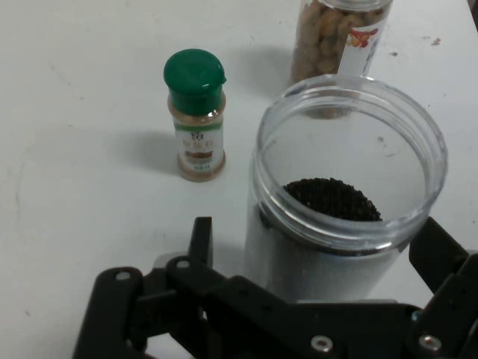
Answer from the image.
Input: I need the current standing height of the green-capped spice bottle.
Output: Around 4.0 inches.
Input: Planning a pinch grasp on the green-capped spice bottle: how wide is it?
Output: Around 1.3 inches.
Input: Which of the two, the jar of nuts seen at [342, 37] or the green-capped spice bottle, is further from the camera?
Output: The jar of nuts.
